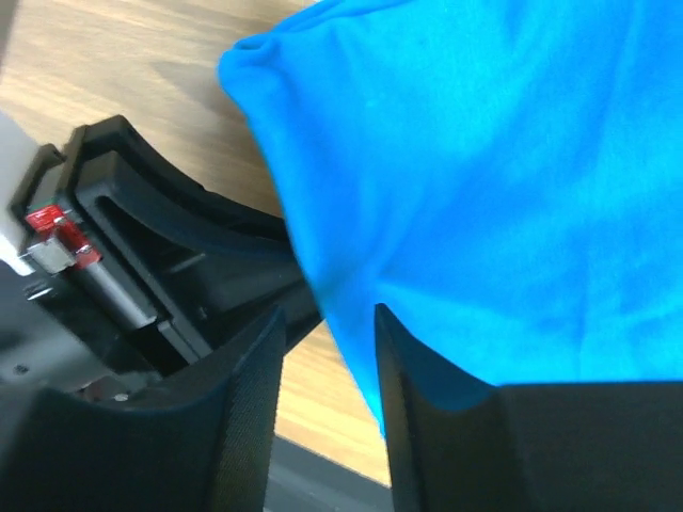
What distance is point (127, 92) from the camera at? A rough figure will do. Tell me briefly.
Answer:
Maybe 0.20 meters.
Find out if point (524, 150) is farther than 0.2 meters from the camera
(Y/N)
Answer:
N
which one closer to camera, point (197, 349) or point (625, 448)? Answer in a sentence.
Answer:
Point (625, 448) is nearer the lens.
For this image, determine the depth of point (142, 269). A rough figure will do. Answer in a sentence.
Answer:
It's about 0.12 meters away.
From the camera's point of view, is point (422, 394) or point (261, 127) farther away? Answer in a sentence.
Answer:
Point (261, 127), it's more distant.
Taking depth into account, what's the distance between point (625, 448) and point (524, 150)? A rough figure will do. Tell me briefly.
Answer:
approx 0.12 meters
